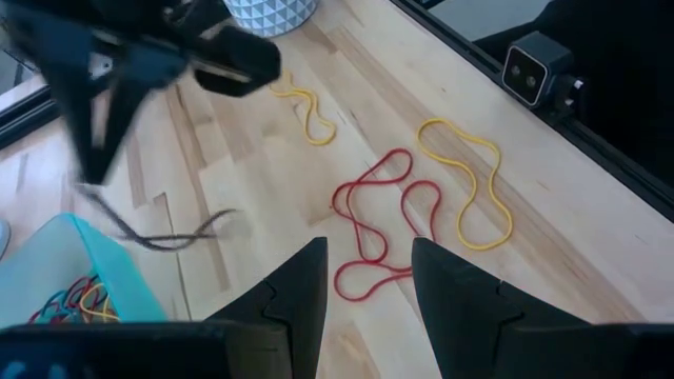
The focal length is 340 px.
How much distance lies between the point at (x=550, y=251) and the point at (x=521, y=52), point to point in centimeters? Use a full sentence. Going straight from the point at (x=550, y=251) to the point at (x=521, y=52) covers 16.3 centimetres.
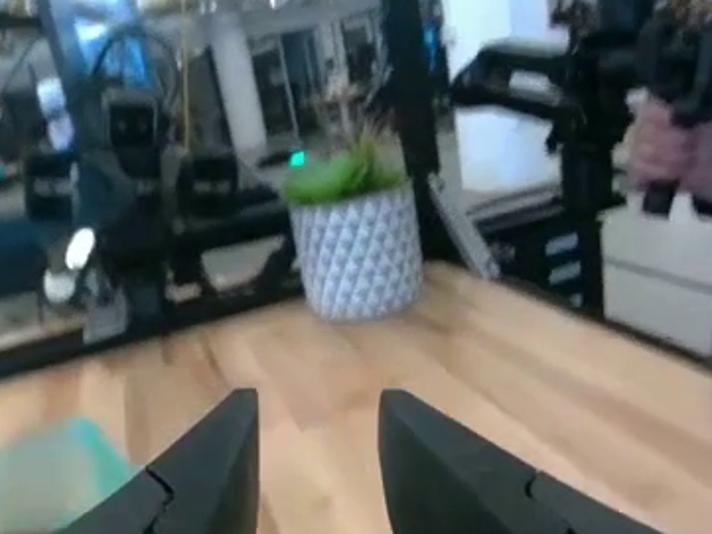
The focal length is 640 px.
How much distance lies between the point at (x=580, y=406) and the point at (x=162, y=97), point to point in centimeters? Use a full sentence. Going straight from the point at (x=580, y=406) to the point at (x=162, y=97) covers 44.6 centimetres.
